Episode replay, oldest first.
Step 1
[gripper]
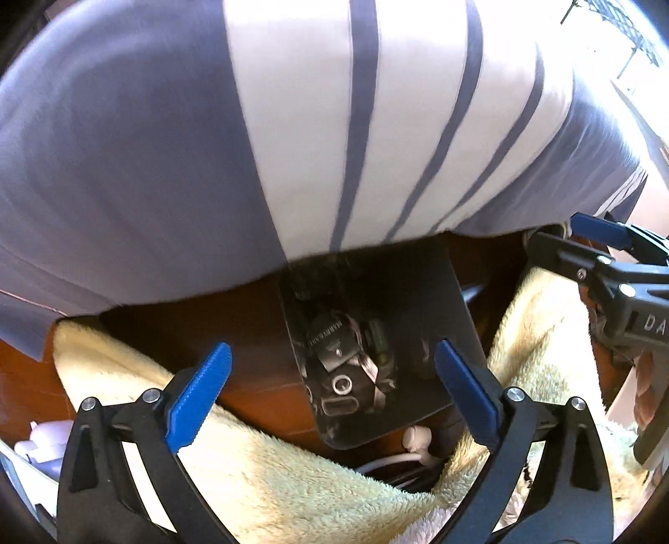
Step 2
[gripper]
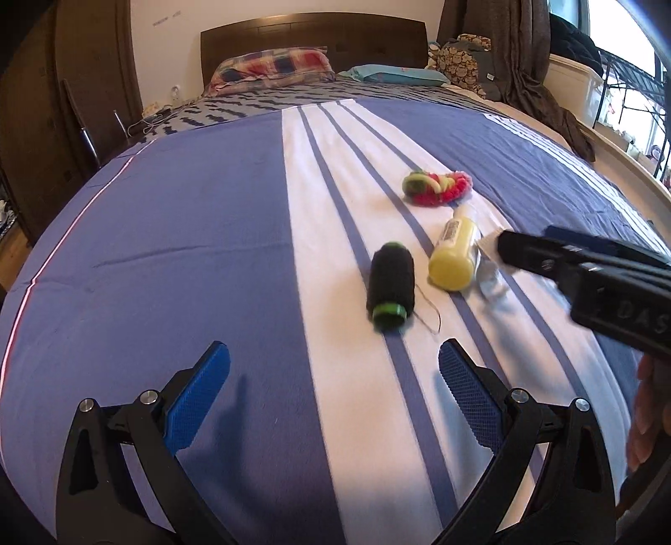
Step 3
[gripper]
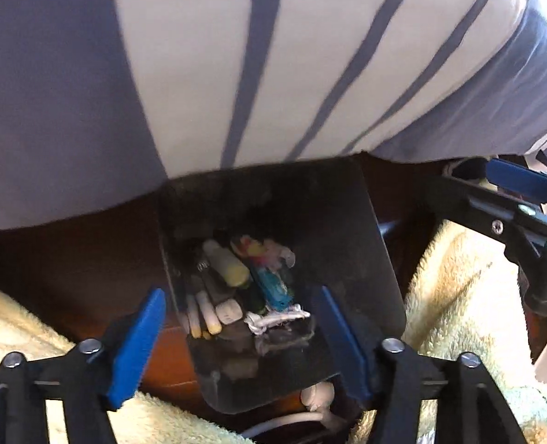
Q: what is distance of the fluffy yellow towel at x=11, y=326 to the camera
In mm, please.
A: 191 mm
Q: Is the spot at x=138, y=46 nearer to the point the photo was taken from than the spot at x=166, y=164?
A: yes
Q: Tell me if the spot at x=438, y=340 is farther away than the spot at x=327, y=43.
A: yes
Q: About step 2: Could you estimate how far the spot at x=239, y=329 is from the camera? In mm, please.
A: 145 mm
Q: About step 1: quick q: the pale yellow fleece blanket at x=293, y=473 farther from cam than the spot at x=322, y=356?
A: no
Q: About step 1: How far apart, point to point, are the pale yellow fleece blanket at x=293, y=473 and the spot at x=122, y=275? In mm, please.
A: 231 mm
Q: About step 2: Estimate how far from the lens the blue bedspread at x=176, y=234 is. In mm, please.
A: 213 mm
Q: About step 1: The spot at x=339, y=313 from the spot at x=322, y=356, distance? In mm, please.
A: 81 mm
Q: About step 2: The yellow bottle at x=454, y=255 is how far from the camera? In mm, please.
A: 146 mm
